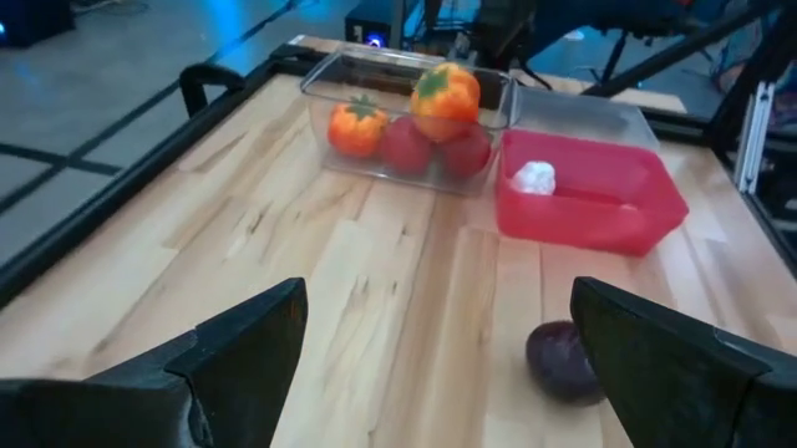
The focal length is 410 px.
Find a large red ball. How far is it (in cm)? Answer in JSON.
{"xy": [405, 148], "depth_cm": 45.9}
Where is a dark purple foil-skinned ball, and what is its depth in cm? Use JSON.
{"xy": [561, 367], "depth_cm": 28.6}
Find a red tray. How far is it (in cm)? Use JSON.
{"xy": [618, 194], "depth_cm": 51.1}
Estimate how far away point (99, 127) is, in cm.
201.8
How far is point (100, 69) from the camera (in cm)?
247.5
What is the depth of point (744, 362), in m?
0.06
